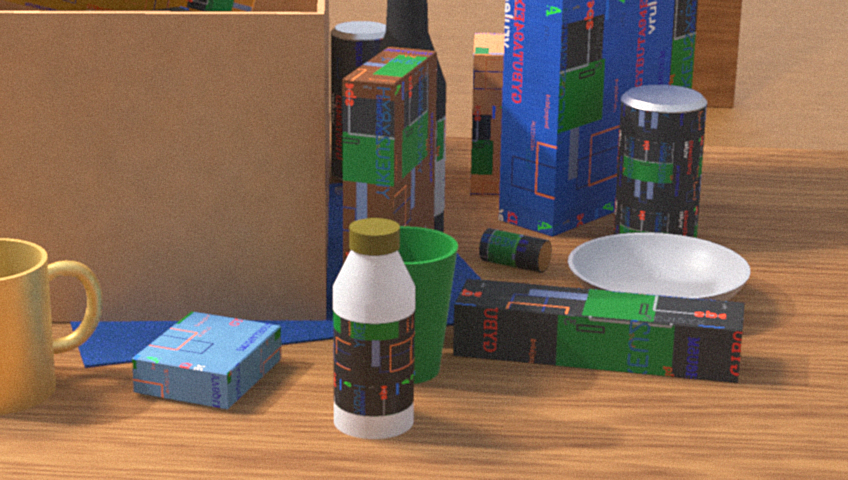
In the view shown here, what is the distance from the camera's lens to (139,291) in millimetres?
1200

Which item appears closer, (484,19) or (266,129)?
(266,129)

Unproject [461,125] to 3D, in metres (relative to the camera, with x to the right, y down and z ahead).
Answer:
(0.086, -0.263, 3.955)

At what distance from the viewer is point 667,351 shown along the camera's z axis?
1.13m

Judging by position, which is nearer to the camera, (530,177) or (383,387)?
(383,387)

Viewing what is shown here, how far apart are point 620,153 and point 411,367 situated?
1.195ft

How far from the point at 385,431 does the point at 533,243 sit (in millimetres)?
296

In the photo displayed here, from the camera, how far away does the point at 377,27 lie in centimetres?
146.7

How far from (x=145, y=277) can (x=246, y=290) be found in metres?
0.07

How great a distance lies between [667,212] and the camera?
1.33 metres

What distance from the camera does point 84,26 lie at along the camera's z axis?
113.3 centimetres

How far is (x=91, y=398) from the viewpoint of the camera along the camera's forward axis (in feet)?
3.60

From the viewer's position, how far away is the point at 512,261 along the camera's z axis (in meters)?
1.31

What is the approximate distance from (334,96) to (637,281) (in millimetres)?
338

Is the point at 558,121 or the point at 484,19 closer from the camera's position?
the point at 558,121

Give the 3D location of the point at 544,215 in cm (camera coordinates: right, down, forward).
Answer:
(9.7, -2.0, 138.3)

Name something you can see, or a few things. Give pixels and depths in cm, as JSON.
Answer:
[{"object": "battery", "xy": [515, 250], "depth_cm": 130.4}, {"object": "box", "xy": [599, 330], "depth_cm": 113.7}]

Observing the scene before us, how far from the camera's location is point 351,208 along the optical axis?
1151mm
